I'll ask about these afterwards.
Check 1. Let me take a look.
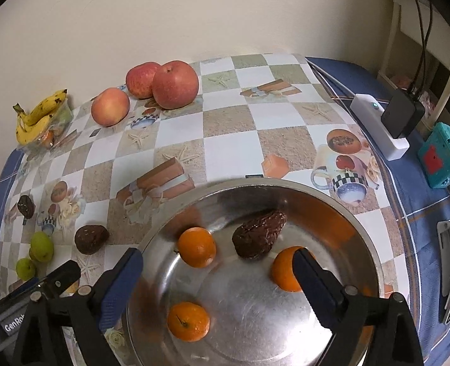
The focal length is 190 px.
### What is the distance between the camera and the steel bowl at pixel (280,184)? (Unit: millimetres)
Roughly 172mm.

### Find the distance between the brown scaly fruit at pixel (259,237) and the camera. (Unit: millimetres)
Roughly 157mm.

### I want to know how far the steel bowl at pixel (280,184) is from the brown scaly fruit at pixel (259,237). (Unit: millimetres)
Roughly 51mm.

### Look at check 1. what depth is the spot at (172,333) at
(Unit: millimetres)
Roughly 122mm.

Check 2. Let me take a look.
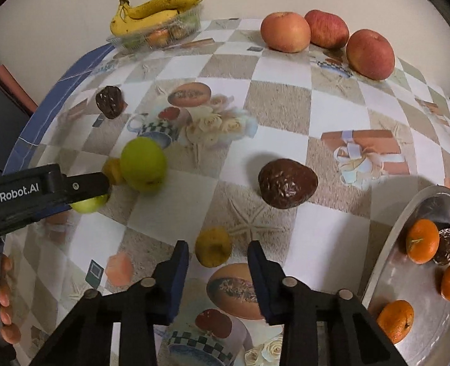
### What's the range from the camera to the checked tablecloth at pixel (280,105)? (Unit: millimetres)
Roughly 178mm.

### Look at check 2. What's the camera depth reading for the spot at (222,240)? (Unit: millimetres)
Roughly 118mm.

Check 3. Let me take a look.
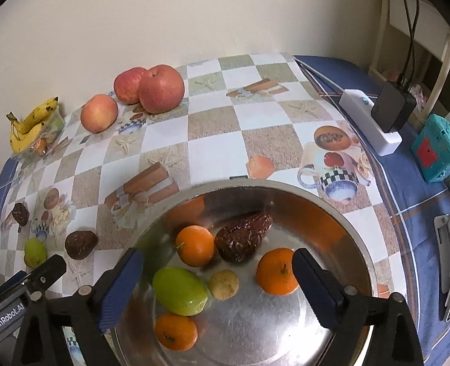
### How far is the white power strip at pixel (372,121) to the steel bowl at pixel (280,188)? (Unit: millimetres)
Roughly 189mm.

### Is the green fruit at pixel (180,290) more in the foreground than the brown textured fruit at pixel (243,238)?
Yes.

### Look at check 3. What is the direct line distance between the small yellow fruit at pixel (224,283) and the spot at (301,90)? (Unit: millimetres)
Roughly 311mm.

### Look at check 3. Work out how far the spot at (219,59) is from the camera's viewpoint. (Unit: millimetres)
Roughly 350mm.

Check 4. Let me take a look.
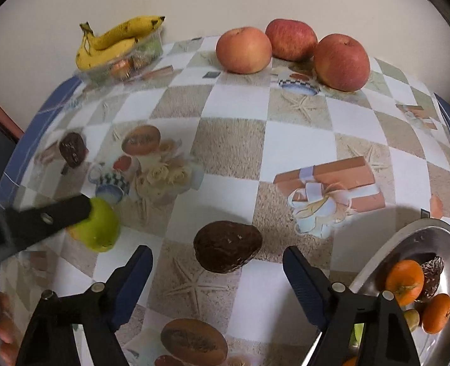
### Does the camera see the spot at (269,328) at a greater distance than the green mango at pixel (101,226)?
No.

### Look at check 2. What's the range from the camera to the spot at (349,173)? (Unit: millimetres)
Roughly 143mm.

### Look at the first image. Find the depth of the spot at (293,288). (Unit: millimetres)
Roughly 132mm.

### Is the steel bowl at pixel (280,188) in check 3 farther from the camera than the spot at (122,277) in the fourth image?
Yes.

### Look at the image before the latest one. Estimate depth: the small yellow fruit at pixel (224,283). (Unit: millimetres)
Roughly 140mm.

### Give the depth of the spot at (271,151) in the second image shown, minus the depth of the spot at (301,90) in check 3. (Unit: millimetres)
-126mm.

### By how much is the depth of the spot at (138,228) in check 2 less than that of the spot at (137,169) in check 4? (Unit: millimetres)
33mm.

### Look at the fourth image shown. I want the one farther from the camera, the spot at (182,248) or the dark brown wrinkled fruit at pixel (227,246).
The spot at (182,248).

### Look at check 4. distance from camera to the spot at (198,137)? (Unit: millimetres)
Roughly 186mm.

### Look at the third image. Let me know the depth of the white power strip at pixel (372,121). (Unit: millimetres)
Roughly 206mm.

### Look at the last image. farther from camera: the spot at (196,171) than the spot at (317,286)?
Yes.

